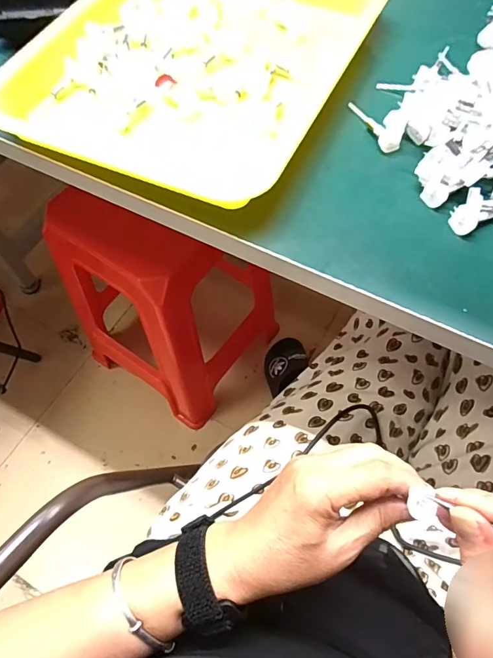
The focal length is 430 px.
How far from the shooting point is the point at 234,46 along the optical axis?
435mm

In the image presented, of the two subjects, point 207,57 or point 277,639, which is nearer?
point 277,639

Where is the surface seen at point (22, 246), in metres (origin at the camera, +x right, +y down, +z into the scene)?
(-0.605, -0.215, 1.180)

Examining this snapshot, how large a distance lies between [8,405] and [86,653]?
0.96 metres

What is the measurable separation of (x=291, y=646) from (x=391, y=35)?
0.56m

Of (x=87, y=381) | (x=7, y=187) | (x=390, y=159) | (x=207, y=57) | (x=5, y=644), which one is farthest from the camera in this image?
(x=7, y=187)

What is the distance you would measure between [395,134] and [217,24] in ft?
0.74

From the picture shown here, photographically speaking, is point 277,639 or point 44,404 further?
point 44,404

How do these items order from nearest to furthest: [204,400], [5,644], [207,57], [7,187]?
1. [5,644]
2. [207,57]
3. [204,400]
4. [7,187]

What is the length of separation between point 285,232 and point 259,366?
0.76 m

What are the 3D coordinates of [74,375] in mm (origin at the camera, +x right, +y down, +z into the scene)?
(-444, 123, 1087)

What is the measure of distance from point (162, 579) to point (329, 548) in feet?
0.36

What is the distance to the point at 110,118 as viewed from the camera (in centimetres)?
39.6

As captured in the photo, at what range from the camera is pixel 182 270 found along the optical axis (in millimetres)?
671

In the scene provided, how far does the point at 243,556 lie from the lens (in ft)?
0.81

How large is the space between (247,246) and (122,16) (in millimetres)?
300

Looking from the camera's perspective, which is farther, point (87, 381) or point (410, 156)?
point (87, 381)

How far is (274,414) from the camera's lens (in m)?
0.48

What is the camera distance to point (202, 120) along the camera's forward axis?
0.39 meters

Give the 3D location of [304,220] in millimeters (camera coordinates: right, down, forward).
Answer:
(44, -79, 334)

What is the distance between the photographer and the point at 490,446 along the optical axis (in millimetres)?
410

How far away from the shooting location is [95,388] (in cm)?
106.2

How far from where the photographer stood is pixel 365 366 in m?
0.51
